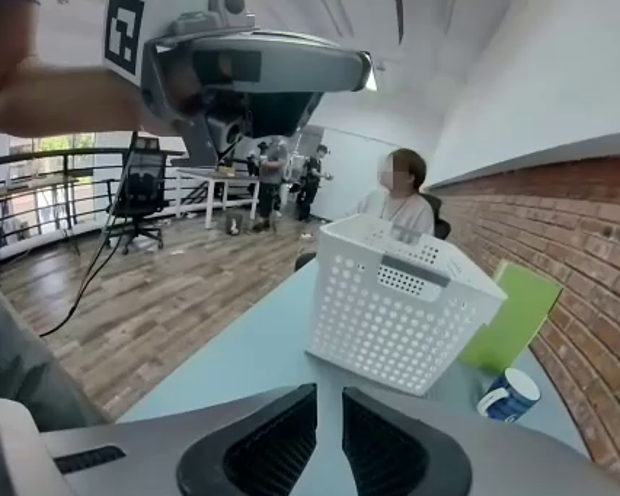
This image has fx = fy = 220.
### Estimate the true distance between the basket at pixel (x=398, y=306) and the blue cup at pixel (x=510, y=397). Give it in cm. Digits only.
24.5

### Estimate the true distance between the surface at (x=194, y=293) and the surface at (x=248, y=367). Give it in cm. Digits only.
155.8

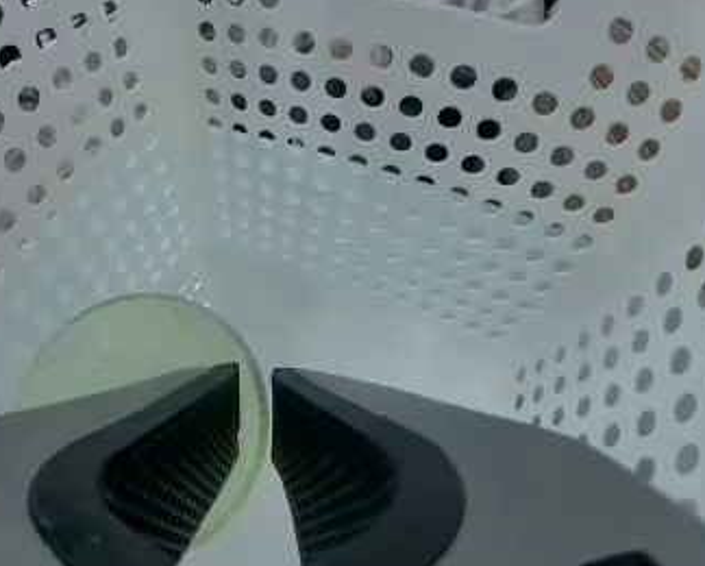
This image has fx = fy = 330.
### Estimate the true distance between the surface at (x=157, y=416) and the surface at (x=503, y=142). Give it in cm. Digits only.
14.8

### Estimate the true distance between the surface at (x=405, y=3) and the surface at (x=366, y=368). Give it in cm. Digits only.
21.4

